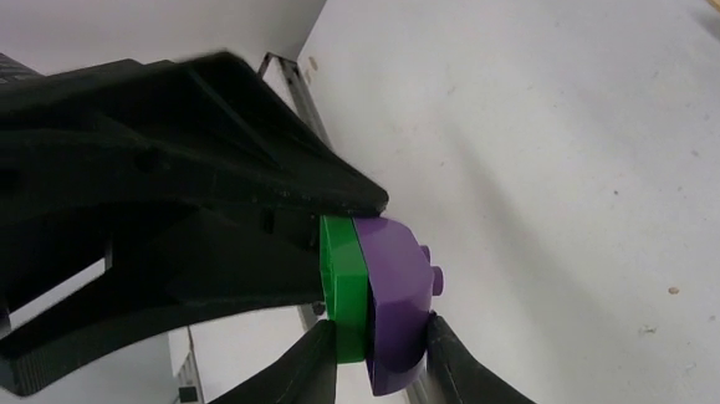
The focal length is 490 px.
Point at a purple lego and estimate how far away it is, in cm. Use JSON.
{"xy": [404, 280], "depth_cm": 13.7}
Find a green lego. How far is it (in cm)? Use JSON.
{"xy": [343, 270], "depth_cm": 13.9}
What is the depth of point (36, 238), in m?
0.145
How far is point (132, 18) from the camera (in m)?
0.621
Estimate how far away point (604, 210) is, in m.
0.315
